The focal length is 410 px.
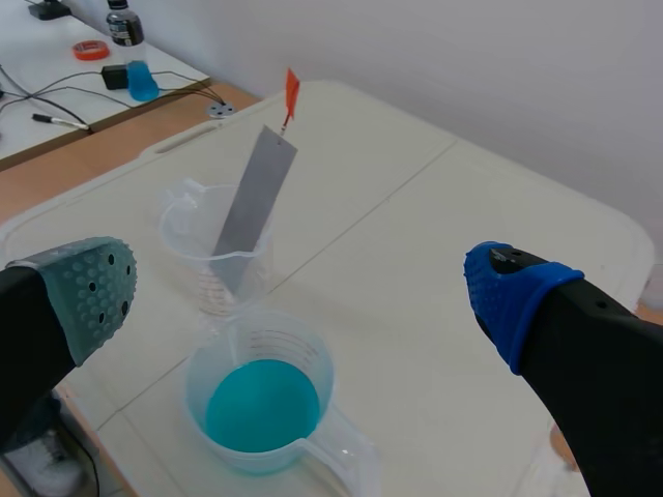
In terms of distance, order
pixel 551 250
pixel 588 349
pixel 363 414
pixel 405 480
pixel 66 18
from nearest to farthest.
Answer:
pixel 588 349, pixel 405 480, pixel 363 414, pixel 551 250, pixel 66 18

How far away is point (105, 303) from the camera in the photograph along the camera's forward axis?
0.097 m

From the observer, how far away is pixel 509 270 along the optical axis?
96 mm

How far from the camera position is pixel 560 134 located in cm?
60.8

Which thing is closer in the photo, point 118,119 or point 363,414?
point 363,414

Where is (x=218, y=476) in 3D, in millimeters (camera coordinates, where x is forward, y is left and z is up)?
(278, 83, -160)

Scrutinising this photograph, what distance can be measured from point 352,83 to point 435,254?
518mm

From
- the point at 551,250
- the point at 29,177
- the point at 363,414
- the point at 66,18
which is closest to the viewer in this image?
the point at 363,414

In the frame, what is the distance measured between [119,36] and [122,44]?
0.056 ft

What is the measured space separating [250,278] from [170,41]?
3.609 ft

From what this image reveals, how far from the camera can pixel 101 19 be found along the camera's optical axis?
128.5 centimetres

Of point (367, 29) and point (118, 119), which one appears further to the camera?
point (118, 119)

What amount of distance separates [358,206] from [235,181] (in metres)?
0.150

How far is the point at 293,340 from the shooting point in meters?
0.276

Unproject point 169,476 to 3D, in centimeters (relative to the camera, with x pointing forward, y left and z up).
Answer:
(27.6, 11.6, -15.9)

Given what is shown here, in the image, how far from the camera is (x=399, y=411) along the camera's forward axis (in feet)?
1.038

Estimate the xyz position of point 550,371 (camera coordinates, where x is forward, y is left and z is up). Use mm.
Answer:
(83, -44, -26)

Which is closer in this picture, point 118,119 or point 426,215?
point 426,215

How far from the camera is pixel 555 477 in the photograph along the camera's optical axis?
293 millimetres

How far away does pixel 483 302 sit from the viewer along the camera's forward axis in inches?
4.08

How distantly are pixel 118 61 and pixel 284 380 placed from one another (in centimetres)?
115.3

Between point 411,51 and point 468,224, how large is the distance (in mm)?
389

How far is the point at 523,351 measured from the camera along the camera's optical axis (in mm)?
92
